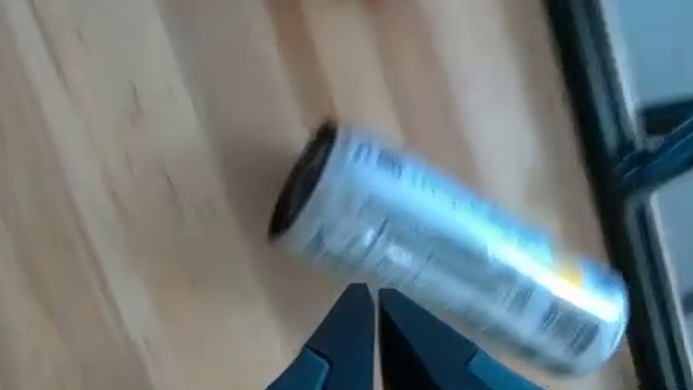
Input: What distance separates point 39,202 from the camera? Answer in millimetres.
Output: Close to 199 millimetres.
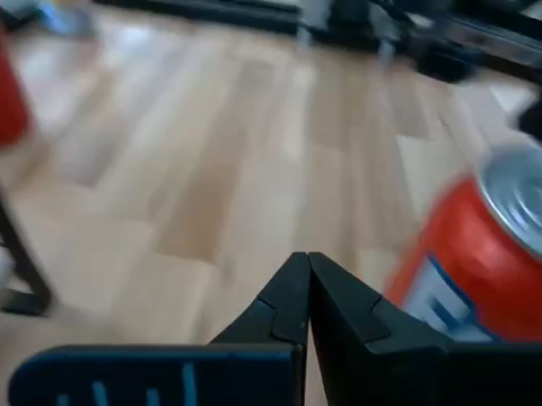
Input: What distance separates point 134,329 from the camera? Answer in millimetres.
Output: Close to 182 millimetres.
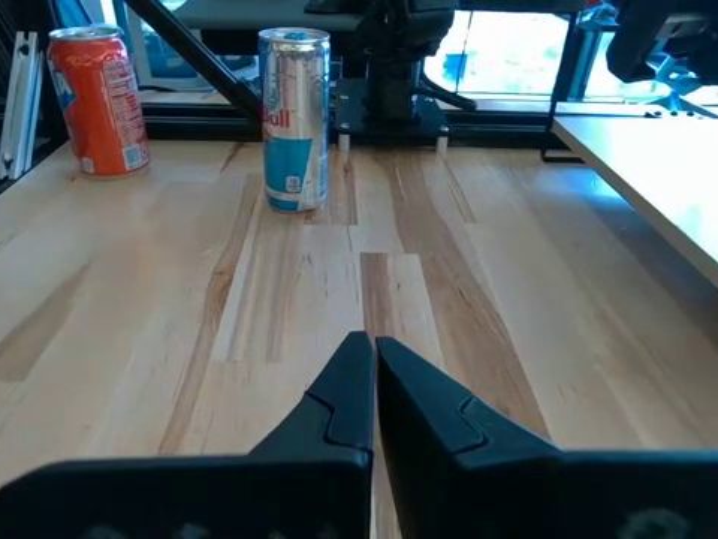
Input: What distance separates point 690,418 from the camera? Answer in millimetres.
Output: Close to 254 millimetres.
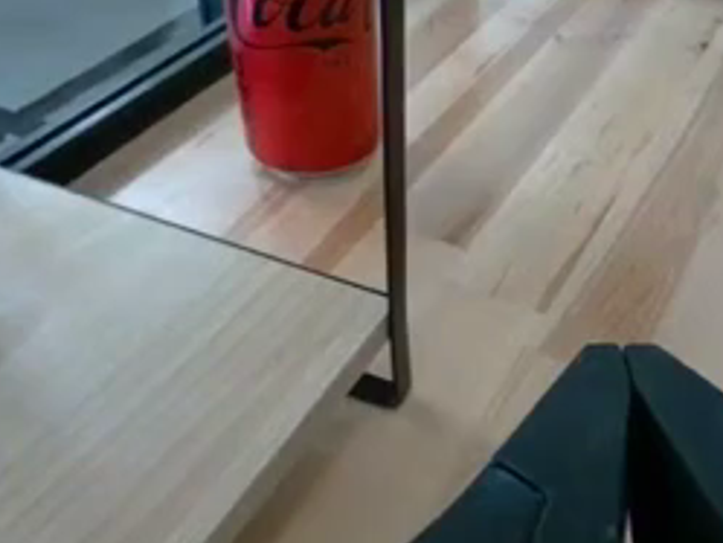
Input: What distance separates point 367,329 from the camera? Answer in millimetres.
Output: Close to 310 millimetres.
